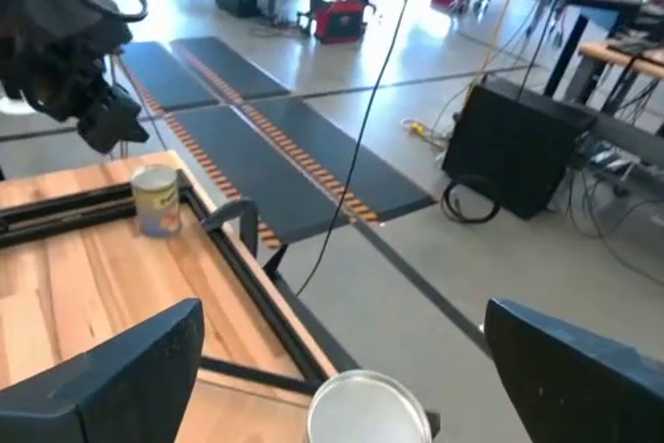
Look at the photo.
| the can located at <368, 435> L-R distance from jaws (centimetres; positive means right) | 2.0 |
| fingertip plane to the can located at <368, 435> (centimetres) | 8.3 |
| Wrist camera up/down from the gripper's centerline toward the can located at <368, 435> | down |
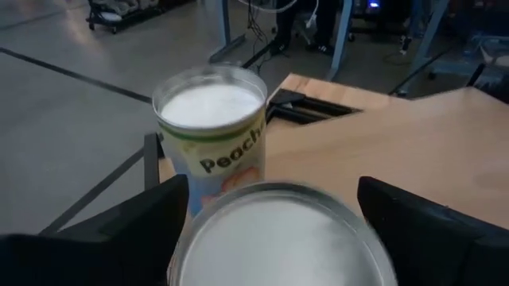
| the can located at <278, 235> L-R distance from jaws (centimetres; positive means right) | -0.3 |
